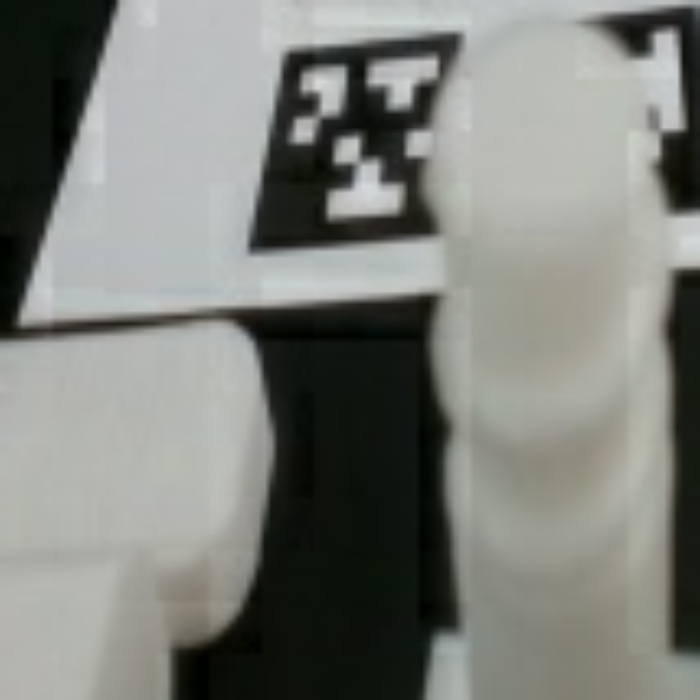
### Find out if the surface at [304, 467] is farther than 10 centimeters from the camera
yes

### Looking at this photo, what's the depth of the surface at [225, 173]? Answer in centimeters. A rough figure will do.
Its depth is about 26 centimeters.

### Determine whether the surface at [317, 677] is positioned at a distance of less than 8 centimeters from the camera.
no

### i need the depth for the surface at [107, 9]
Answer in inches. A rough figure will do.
It's about 12 inches away.

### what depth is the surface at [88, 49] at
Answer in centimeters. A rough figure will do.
About 30 centimeters from the camera.

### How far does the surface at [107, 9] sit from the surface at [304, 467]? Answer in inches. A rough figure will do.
It's about 5 inches.

